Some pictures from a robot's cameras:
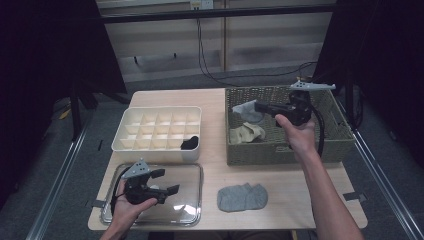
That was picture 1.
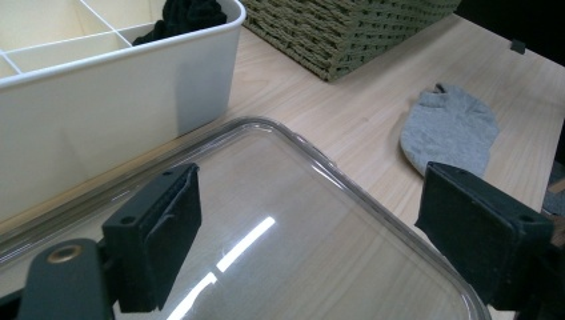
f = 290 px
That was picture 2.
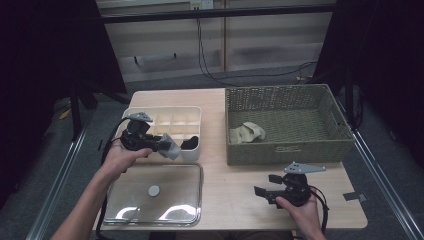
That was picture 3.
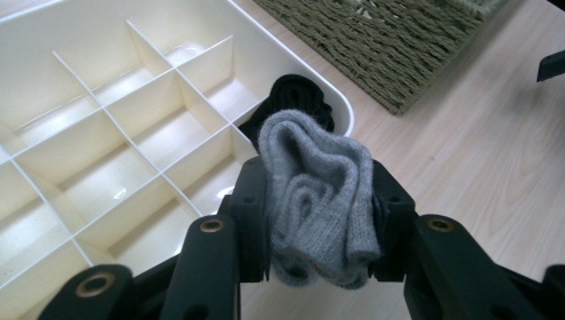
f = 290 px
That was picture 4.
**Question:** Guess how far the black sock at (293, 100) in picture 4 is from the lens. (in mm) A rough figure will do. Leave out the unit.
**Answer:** 198

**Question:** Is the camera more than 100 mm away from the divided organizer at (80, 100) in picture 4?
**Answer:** Yes.

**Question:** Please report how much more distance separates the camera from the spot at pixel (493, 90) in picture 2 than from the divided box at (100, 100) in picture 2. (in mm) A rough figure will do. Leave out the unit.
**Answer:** 210

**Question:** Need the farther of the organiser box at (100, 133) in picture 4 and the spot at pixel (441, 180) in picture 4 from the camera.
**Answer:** spot at pixel (441, 180) in picture 4

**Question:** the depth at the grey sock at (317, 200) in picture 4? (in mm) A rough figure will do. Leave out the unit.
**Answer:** 91

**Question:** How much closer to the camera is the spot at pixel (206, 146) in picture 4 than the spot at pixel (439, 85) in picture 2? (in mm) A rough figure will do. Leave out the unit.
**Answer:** 104

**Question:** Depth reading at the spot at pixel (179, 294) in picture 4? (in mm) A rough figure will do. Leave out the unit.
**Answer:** 51

